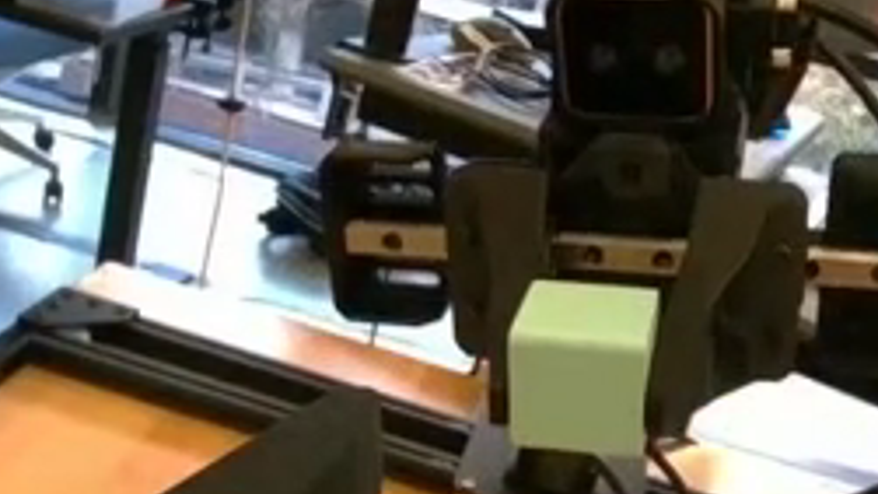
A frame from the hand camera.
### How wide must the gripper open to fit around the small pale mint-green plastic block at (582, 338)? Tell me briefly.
The true width of the small pale mint-green plastic block at (582, 338) is 3.1 cm.

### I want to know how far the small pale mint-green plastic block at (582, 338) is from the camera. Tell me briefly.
The small pale mint-green plastic block at (582, 338) sits 25.5 cm from the camera.

